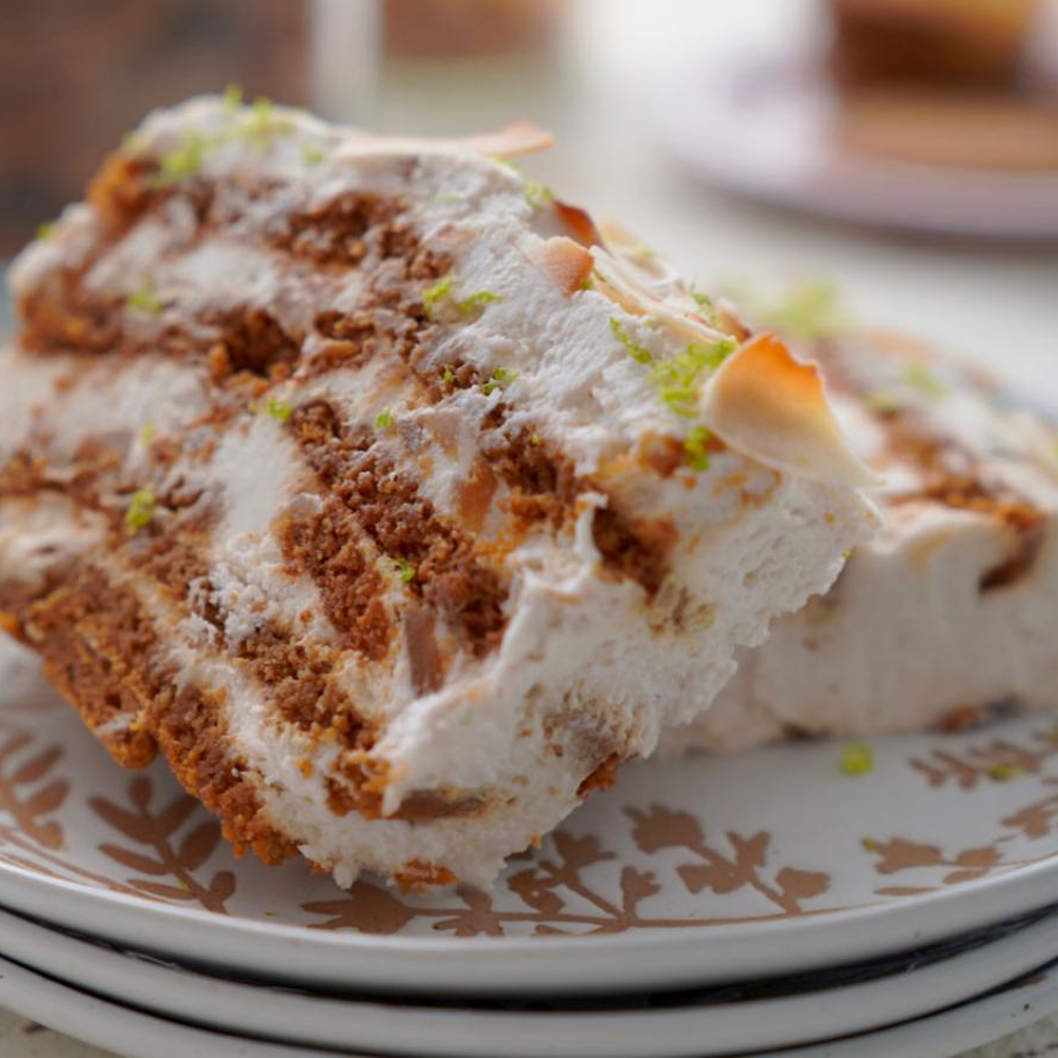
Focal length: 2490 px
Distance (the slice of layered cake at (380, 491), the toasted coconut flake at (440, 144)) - 45 mm
